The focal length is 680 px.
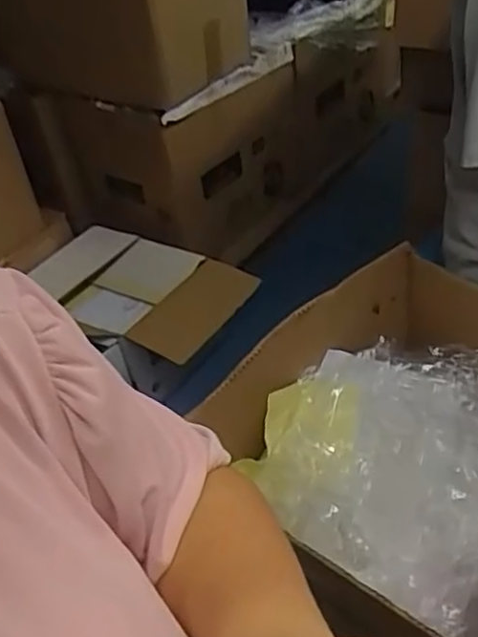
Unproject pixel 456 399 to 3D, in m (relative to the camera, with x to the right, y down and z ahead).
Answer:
(0.285, 0.106, 0.861)

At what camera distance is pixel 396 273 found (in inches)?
35.23

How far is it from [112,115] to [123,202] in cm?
22.4

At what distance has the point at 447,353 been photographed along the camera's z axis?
837 mm

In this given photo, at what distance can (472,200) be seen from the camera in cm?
86.2

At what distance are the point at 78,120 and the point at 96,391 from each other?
5.249 feet

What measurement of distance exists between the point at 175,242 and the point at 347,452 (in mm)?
1031

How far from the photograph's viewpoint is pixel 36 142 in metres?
1.816

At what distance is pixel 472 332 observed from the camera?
82.8 cm

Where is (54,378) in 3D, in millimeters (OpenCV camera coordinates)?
(-79, 26, 296)

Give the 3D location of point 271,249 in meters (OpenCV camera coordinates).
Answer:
(0.096, -0.194, 1.950)

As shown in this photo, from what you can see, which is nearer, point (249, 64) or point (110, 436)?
point (110, 436)

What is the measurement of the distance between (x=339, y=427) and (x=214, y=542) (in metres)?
0.547

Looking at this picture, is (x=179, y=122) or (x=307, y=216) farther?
(x=307, y=216)

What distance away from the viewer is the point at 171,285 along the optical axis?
1.780 meters

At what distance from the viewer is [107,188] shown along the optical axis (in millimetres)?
1867

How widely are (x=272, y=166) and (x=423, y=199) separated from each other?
55.5cm

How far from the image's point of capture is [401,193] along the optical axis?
5.457 ft

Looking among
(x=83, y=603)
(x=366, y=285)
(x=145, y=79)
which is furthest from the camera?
(x=145, y=79)

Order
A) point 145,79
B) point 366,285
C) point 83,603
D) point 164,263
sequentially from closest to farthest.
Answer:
1. point 83,603
2. point 366,285
3. point 145,79
4. point 164,263

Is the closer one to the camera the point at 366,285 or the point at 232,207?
the point at 366,285

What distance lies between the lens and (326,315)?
3.103ft

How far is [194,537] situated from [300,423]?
1.740 ft
